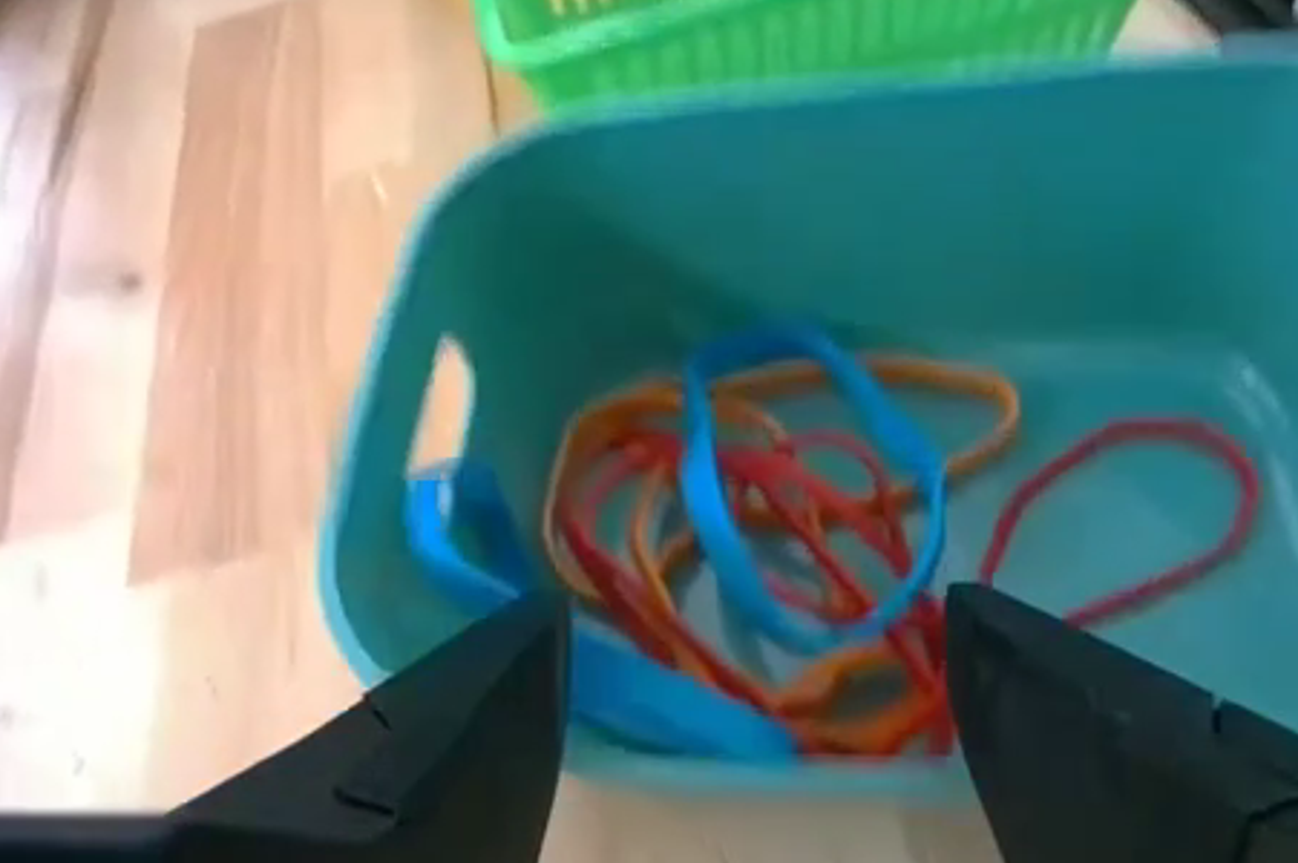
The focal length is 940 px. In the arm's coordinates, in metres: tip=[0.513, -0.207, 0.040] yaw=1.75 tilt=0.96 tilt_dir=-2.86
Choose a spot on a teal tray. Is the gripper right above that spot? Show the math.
Teal tray: pixel (905, 217)
Where the gripper would land: (783, 734)
Offset right in the image ≈ 0.027 m
Offset up in the image ≈ 0.078 m
Image right, in the arm's axes = (cos(yaw), sin(yaw)) = (cos(1.75), sin(1.75)) = (-0.178, 0.984)
Image up, in the arm's axes = (-sin(yaw), cos(yaw)) = (-0.984, -0.178)
Move = offset right * image right + offset up * image up = 0.027 * (-0.178, 0.984) + 0.078 * (-0.984, -0.178) = (-0.082, 0.013) m
New position = tip + move = (0.513, -0.207) + (-0.082, 0.013) = (0.431, -0.194) m
Distance to move = sqrt((-0.082)^2 + 0.013^2) = 0.083 m
Lined up (within 0.02 m)? 0.083 >= 0.02, so no
